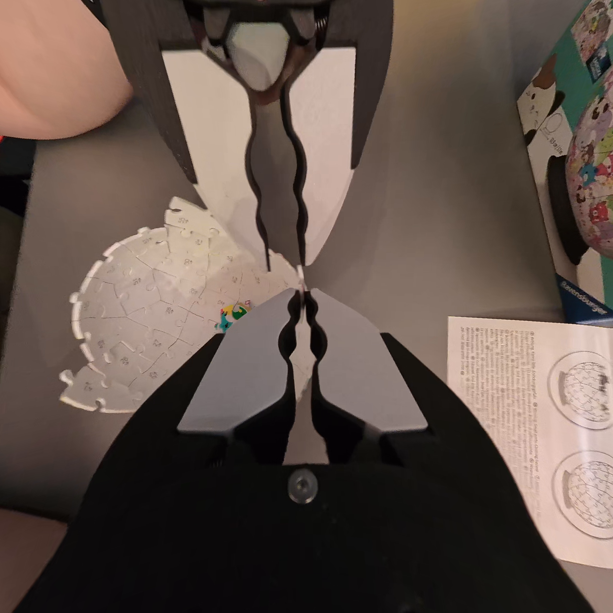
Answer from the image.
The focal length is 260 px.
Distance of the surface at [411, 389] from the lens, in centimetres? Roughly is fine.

7 cm

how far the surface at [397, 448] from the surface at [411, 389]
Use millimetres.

19 mm

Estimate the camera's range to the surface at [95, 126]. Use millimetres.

277 mm

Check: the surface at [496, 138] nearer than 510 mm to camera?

yes

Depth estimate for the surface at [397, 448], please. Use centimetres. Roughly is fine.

6 cm

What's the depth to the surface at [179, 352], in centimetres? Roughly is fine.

19 cm

